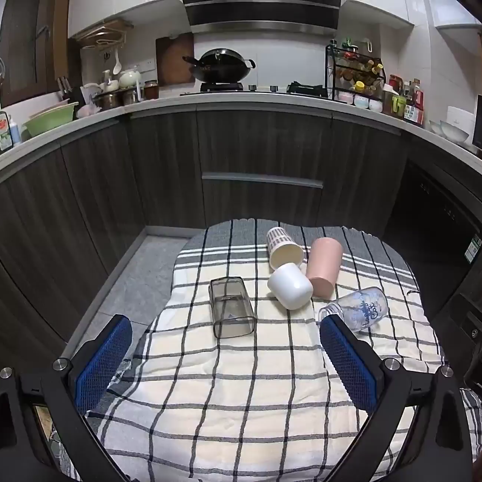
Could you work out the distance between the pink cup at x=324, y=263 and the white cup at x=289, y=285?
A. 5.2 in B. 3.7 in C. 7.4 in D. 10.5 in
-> B
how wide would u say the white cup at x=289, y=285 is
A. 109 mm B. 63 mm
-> B
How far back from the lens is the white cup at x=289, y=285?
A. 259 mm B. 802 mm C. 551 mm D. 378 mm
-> D
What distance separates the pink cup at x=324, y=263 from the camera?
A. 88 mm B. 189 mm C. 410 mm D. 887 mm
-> C
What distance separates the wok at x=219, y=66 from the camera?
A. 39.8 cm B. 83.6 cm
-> B
